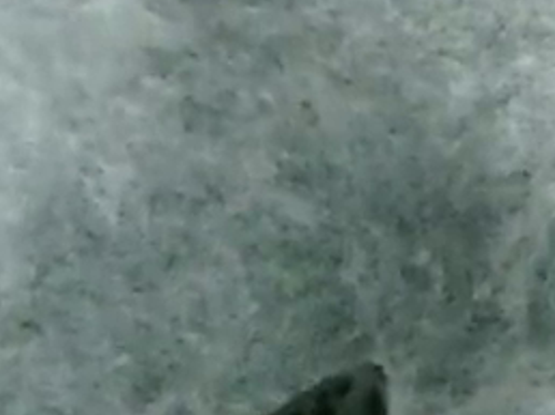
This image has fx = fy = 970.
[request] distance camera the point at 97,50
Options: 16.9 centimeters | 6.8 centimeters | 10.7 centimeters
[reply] 16.9 centimeters
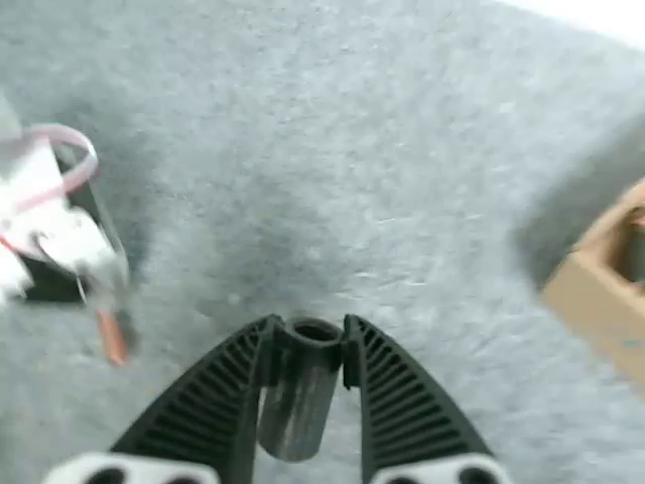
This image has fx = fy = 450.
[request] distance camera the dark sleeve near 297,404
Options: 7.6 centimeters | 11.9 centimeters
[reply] 11.9 centimeters
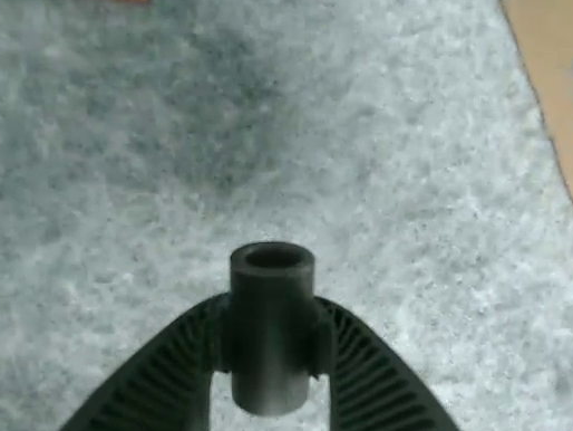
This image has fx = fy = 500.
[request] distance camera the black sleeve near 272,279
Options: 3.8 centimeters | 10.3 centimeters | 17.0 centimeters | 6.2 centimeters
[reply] 10.3 centimeters
